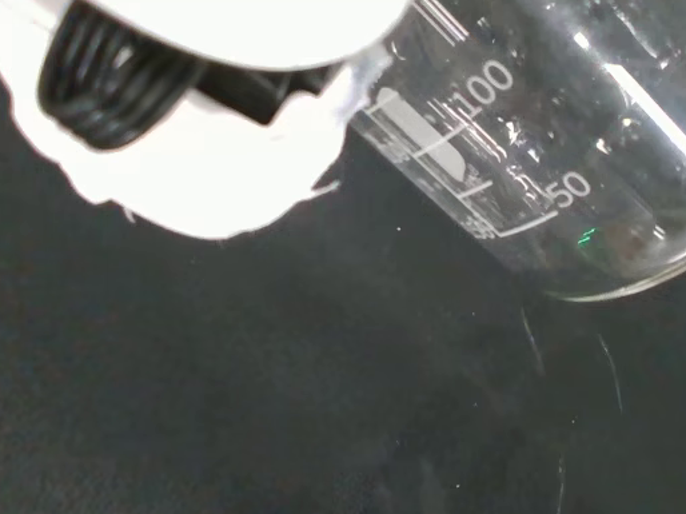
What's the camera depth reading for the spot at pixel (12, 261)? Reply in plain English.
The camera sees the spot at pixel (12, 261) at a depth of 24.4 centimeters.
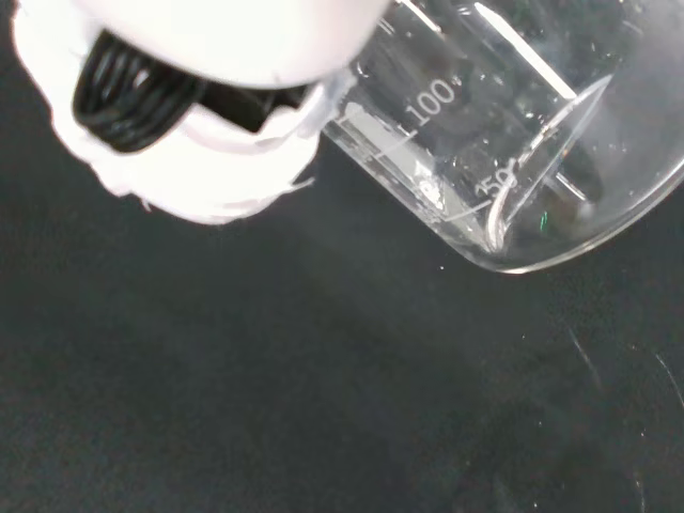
What's the camera depth reading for the dark table at (267, 406)? Reply in plain English.
The camera sees the dark table at (267, 406) at a depth of 23.5 centimeters.
